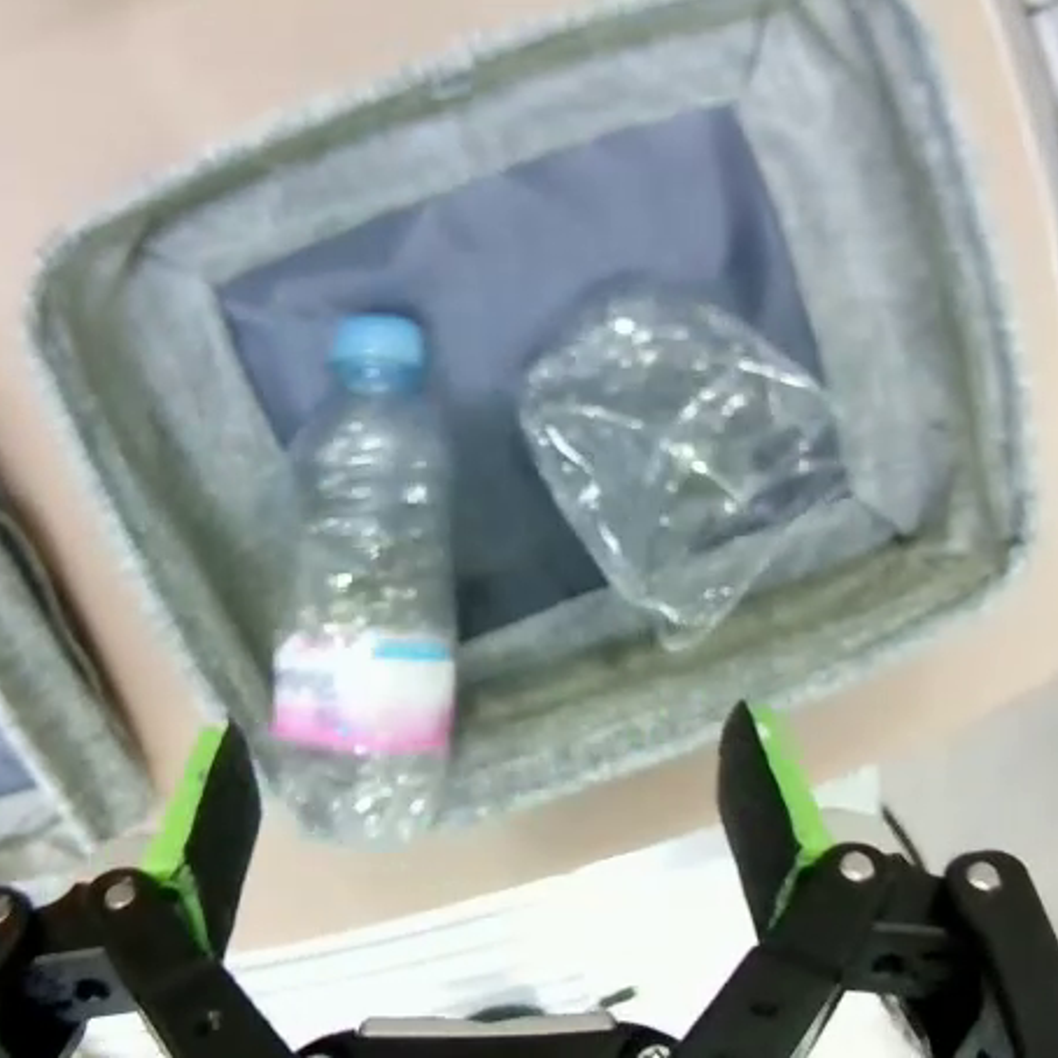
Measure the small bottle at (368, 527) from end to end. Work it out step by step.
True span ≈ 17.6 cm
Opposite edges: (358, 842), (375, 315)
Span in pixels = √((375 - 358)² + (842 - 315)²) = 527 px
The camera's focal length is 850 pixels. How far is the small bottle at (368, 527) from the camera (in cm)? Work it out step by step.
Depth = focal length · true span / span in pixels = 850 · 17.6 / 527 = 28.4 cm
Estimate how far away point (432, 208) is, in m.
0.29
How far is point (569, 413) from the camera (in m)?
0.28
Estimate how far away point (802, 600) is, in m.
0.30
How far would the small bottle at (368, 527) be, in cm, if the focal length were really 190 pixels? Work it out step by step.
Depth = focal length · true span / span in pixels = 190 · 17.6 / 527 = 6.3 cm
